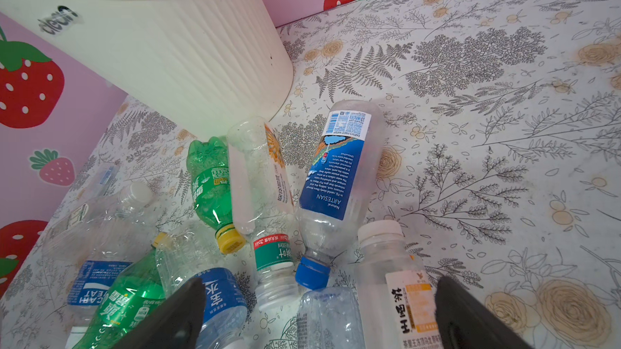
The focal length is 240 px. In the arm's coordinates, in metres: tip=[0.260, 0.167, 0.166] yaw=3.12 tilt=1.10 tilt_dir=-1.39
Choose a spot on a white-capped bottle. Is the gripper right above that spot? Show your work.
White-capped bottle: pixel (392, 280)
Going straight down, the gripper lands at: (372, 308)
Gap right in the image ~ 0.019 m
Gap up in the image ~ 0.015 m
Image right, in the arm's axes = (cos(yaw), sin(yaw)) = (cos(3.12), sin(3.12)) = (-1.000, 0.022)
Image up, in the arm's axes = (-sin(yaw), cos(yaw)) = (-0.022, -1.000)
Move = gap right * image right + gap up * image up = 0.019 * (-1.000, 0.022) + 0.015 * (-0.022, -1.000) = (-0.019, -0.015) m
New position = tip + move = (0.260, 0.167) + (-0.019, -0.015) = (0.241, 0.152) m
Distance to move = sqrt((-0.019)**2 + (-0.015)**2) = 0.024 m
Lined up (within 0.02 m)? 0.024 >= 0.02, so no
